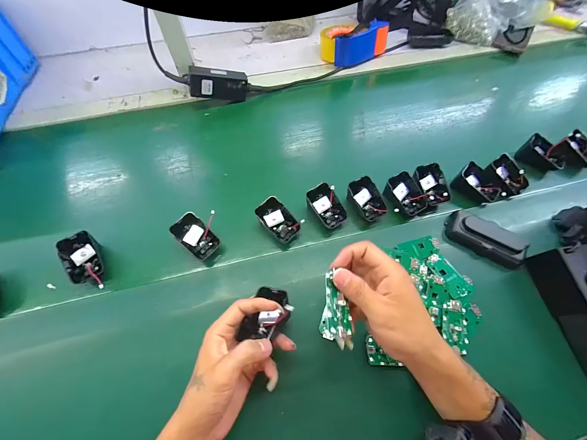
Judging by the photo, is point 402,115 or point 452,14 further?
point 452,14

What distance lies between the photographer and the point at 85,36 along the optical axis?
2.650 feet

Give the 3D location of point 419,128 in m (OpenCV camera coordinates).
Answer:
(0.257, -0.185, 0.529)

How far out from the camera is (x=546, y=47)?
2.520 feet

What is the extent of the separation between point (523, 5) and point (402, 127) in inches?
16.93

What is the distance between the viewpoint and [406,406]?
289mm

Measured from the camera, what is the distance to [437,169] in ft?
1.42

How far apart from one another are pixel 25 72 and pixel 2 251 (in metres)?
0.44

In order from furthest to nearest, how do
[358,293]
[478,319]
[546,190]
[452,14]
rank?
[452,14], [546,190], [478,319], [358,293]

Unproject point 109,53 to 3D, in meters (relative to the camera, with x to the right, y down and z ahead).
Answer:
(-0.477, -0.431, 0.675)

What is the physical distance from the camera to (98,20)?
0.81 metres

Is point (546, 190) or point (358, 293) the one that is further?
point (546, 190)

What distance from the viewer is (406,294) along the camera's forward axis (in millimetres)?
252

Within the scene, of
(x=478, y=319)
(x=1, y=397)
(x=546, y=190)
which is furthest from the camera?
(x=1, y=397)

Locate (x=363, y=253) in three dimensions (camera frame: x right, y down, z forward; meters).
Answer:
(0.072, 0.035, 0.269)

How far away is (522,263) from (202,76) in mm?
626

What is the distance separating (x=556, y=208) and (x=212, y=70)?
0.67m

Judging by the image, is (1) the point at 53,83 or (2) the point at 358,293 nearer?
(2) the point at 358,293

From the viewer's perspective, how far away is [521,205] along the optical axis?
0.43 meters

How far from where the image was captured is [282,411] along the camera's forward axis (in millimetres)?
305

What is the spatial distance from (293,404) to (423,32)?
3.050ft

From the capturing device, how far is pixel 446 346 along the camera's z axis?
0.25 m

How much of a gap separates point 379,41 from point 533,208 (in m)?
0.49
